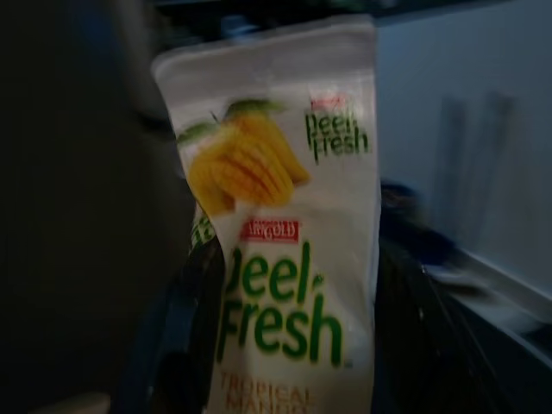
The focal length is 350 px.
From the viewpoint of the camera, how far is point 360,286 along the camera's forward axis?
8.9 cm

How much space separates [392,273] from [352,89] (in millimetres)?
50

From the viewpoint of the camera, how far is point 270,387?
91mm

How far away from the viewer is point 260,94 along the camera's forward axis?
4.06 inches

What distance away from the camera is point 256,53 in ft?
0.318

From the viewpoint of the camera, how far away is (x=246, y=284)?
0.320 ft

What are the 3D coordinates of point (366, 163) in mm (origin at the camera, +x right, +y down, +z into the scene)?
(24, -12, 95)

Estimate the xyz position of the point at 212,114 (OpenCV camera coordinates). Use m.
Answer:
(-0.020, -0.028, 0.108)

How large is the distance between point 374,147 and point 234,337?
64mm

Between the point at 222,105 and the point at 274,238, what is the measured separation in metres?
0.044

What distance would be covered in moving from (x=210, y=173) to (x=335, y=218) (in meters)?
0.040

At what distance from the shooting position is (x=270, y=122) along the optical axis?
102 millimetres

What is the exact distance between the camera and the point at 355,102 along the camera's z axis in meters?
0.094

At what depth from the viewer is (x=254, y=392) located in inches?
3.62

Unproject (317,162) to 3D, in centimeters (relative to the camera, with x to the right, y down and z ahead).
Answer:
(1.1, -1.3, 10.0)

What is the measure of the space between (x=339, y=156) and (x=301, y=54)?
0.097 ft

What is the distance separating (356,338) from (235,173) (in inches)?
2.19

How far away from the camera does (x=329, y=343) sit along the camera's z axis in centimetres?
8.8
